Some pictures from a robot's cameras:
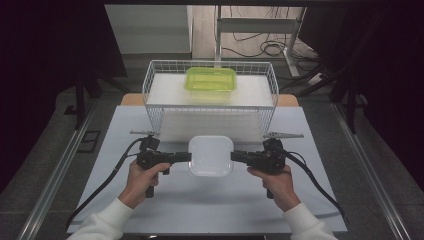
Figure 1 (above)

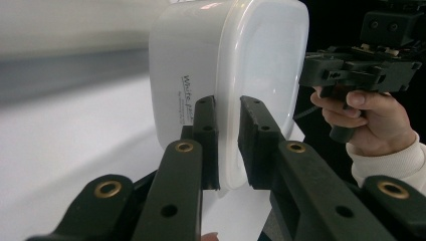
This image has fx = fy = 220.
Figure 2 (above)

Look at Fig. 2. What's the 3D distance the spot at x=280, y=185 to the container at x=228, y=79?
They're about 6 cm apart.
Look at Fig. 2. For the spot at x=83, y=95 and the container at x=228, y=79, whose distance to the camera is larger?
My answer is the spot at x=83, y=95.
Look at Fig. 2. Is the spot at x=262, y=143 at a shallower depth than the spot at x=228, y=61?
Yes.
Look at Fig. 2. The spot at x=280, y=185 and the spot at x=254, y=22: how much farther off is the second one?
My estimate is 4 cm.
